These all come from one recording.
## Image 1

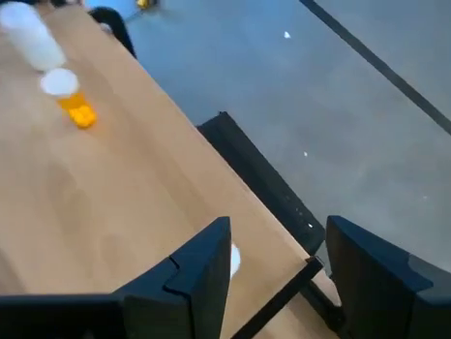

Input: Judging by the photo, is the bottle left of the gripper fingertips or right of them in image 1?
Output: Left
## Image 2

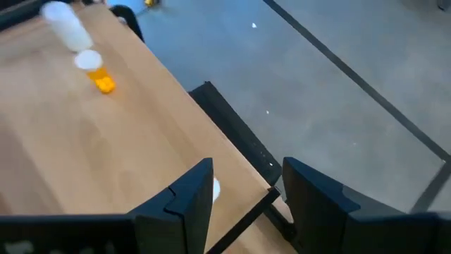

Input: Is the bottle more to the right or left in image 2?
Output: Left
